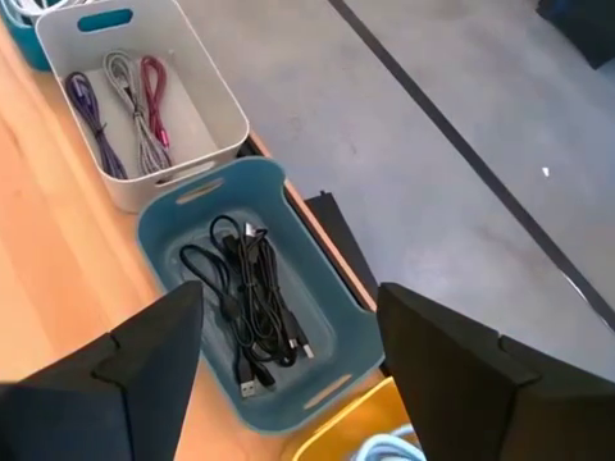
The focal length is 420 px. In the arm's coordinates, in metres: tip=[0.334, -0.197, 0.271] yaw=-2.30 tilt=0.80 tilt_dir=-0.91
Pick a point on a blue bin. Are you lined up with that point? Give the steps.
Blue bin: pixel (238, 191)
Going straight down, the gripper lands at: (214, 374)
Gap right in the image ≈ 0.017 m
Gap up in the image ≈ 0.167 m
Image right, in the arm's axes = (cos(yaw), sin(yaw)) = (cos(-2.30), sin(-2.30)) = (-0.666, -0.746)
Image up, in the arm's axes = (-sin(yaw), cos(yaw)) = (0.746, -0.666)
Move = gap right * image right + gap up * image up = 0.017 * (-0.666, -0.746) + 0.167 * (0.746, -0.666) = (0.113, -0.124) m
Goal = tip + move = (0.334, -0.197) + (0.113, -0.124) = (0.447, -0.321) m
Length of the move = sqrt(0.113^2 + (-0.124)^2) = 0.168 m
Lined up (within 0.02 m)? 0.168 >= 0.02, so no
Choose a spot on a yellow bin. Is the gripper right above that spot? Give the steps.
Yellow bin: pixel (373, 415)
Going straight down, the gripper lands at: (214, 374)
Gap right in the image ≈ 0.143 m
Gap up in the image ≈ -0.026 m
Image right, in the arm's axes = (cos(yaw), sin(yaw)) = (cos(-2.30), sin(-2.30)) = (-0.666, -0.746)
Image up, in the arm's axes = (-sin(yaw), cos(yaw)) = (0.746, -0.666)
Move = gap right * image right + gap up * image up = 0.143 * (-0.666, -0.746) + (-0.026) * (0.746, -0.666) = (-0.115, -0.089) m
Goal = tip + move = (0.334, -0.197) + (-0.115, -0.089) = (0.219, -0.286) m
Length of the move = sqrt((-0.115)^2 + (-0.089)^2) = 0.145 m
Lined up (within 0.02 m)? 0.145 >= 0.02, so no
